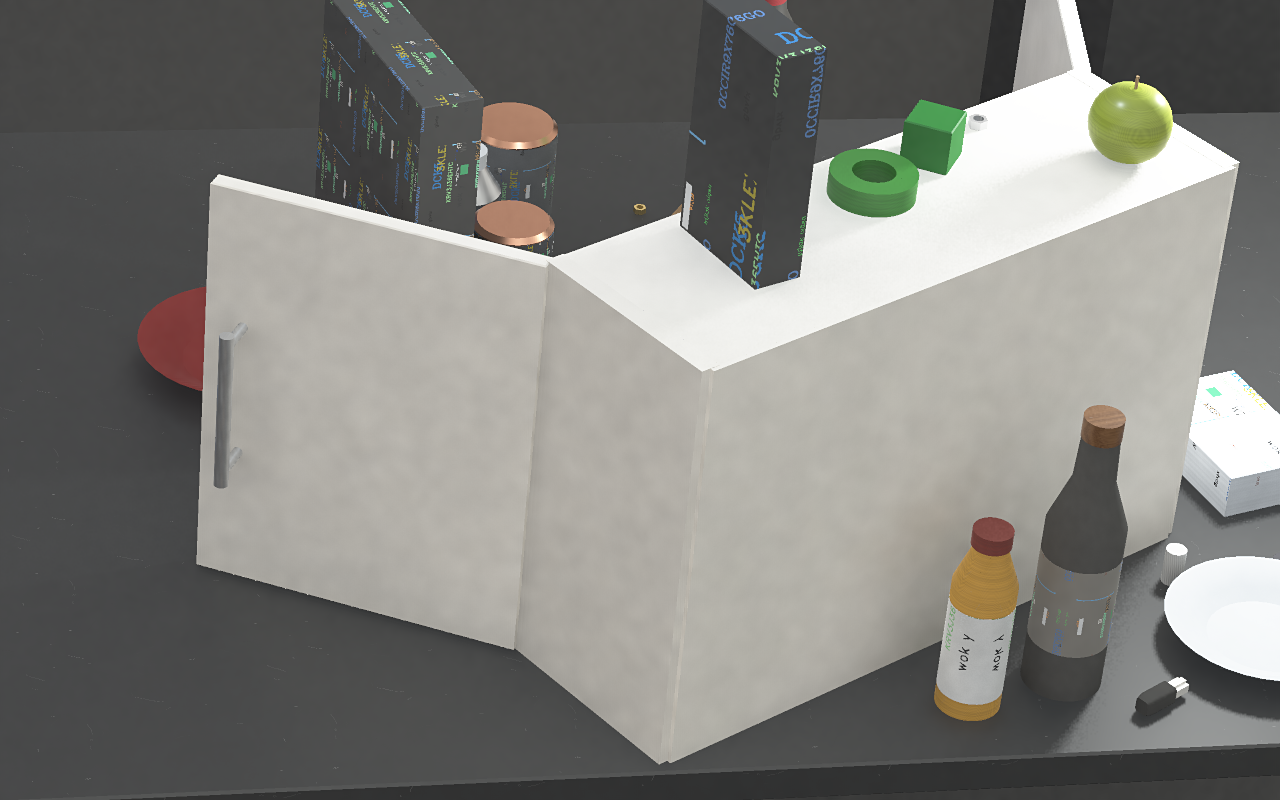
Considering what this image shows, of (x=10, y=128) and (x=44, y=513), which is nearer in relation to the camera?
(x=44, y=513)

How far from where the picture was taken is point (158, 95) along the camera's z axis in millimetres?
5153

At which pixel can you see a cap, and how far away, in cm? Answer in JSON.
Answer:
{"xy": [1173, 562], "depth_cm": 338.4}

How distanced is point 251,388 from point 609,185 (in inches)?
27.12

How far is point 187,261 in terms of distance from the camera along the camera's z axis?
3665mm

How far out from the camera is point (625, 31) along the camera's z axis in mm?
5376

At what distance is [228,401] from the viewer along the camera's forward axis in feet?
10.428

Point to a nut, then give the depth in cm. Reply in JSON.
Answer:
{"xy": [978, 122], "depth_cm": 327.7}

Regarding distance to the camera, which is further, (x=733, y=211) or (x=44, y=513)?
(x=44, y=513)

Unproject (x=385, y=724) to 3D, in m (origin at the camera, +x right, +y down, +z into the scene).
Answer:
(-0.181, 0.231, 3.171)

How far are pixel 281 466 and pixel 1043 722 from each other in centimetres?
58.4

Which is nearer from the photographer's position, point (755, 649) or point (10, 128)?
point (755, 649)

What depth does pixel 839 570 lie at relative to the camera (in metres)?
3.184

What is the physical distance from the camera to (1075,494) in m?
3.182

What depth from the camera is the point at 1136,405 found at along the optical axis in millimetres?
3333

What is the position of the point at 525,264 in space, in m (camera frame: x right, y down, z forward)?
(-0.079, -0.094, 3.077)

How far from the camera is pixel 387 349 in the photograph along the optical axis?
315.2 centimetres

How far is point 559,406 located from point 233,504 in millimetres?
293

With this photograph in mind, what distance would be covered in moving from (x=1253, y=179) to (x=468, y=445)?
40.54 inches
